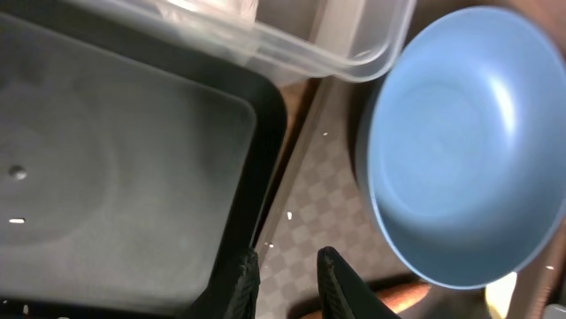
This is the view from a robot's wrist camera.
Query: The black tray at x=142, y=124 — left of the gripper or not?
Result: Yes
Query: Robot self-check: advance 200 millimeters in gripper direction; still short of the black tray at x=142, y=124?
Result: No
